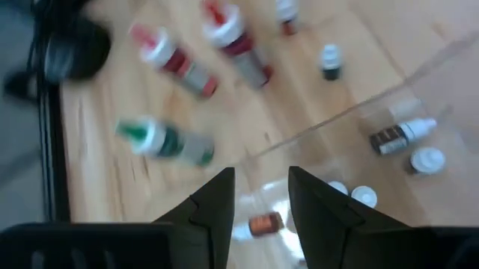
Determine if the end effector, advanced 4 cm along its pointing direction, would still be short of the cap seen at <428, 158>. Yes or no?
Answer:
Yes.
Left or right of the gripper: the cap seen at <428, 158>? Reply in plain English.
Answer:
In the photo, the cap seen at <428, 158> is found to the right of the gripper.
